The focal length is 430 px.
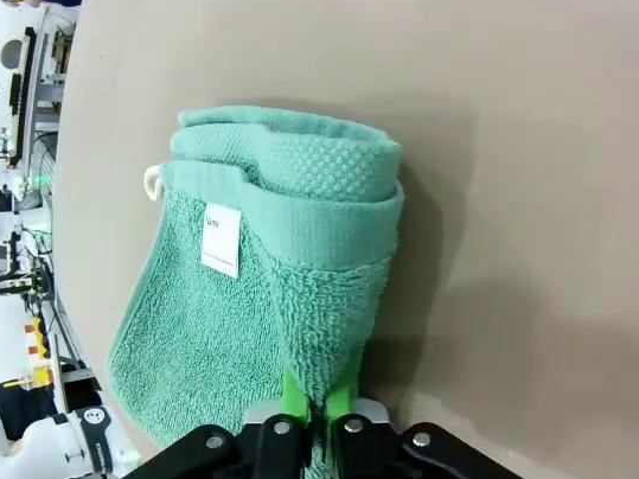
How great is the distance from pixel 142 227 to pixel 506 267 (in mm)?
280

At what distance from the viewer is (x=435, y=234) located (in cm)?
13.6

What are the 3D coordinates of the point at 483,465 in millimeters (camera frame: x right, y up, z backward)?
(37, -51, -83)

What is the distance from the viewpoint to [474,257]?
0.416 feet

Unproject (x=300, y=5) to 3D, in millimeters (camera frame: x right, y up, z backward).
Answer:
(-9, 107, -176)

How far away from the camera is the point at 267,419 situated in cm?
10.6

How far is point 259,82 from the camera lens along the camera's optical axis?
0.201 meters

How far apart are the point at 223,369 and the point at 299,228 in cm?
9.2

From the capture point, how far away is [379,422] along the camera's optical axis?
0.342ft

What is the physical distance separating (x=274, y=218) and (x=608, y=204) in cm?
9.6

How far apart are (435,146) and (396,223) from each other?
0.094 ft

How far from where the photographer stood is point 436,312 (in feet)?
0.451

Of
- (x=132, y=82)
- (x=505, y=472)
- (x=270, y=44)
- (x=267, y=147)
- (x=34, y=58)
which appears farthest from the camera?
(x=34, y=58)

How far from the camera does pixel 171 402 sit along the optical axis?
194 mm

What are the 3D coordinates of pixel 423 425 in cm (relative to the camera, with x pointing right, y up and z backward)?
(2.6, -4.6, -9.8)

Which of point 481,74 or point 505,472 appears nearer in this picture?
point 505,472

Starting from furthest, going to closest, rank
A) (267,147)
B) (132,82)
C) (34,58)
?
(34,58) > (132,82) > (267,147)

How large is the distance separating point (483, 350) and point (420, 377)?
0.090 feet

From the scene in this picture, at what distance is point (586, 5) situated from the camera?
9.2cm

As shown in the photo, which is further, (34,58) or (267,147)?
(34,58)

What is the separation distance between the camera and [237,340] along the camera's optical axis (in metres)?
0.180

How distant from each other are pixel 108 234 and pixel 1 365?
2.987m

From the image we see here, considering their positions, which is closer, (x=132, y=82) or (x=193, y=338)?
(x=193, y=338)
